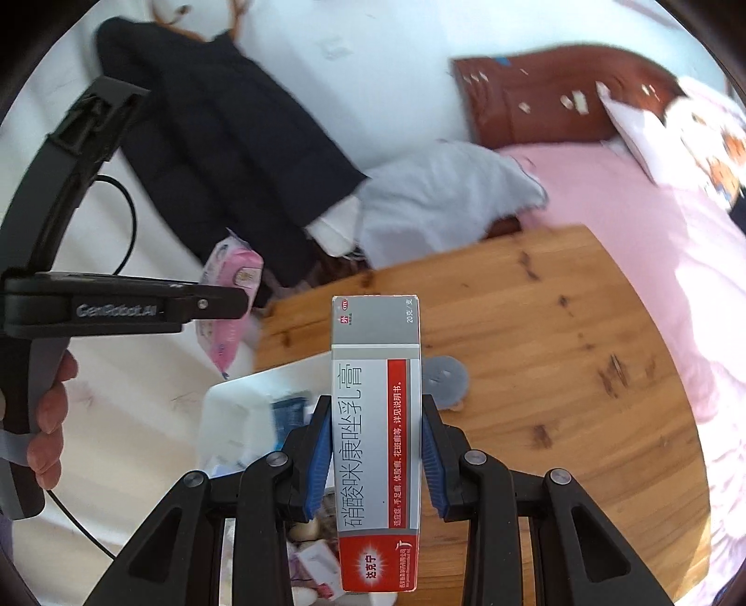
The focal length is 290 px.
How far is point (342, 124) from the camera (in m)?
0.89
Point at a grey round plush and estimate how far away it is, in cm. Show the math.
Location: (445, 380)
Opposite edges: (446, 355), (446, 410)
Size in pixels = 410 - 355 = 55 px
Physical size ≈ 6.8 cm
Depth = focal length · physical size / size in pixels = 290 · 6.8 / 55 = 35.9 cm
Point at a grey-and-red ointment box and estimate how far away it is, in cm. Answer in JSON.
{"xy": [376, 420], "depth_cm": 10.2}
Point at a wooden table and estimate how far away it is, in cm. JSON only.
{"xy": [560, 364], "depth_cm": 31.3}
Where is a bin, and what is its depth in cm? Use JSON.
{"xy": [233, 410], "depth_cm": 40.2}
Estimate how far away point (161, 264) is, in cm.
38.0
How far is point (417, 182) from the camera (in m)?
0.75
